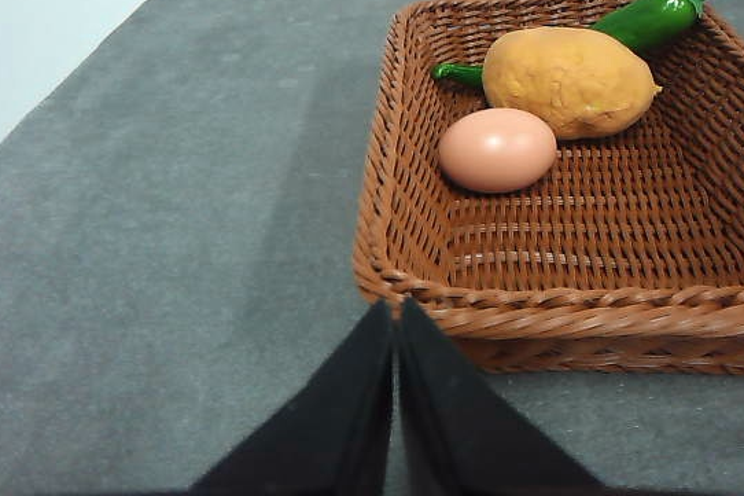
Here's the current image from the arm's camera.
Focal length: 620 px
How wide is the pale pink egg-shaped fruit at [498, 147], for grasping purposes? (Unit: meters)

My estimate is 0.042 meters.

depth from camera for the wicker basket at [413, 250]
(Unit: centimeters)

25.5 centimeters from the camera.

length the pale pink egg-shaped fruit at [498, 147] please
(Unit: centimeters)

Roughly 6.0 centimeters.

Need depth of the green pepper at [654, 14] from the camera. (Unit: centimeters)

Maybe 36.8 centimeters.

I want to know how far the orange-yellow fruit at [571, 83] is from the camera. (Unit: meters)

I'd estimate 0.325 meters.

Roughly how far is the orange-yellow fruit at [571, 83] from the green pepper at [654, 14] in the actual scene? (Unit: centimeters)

Around 8.7 centimeters.

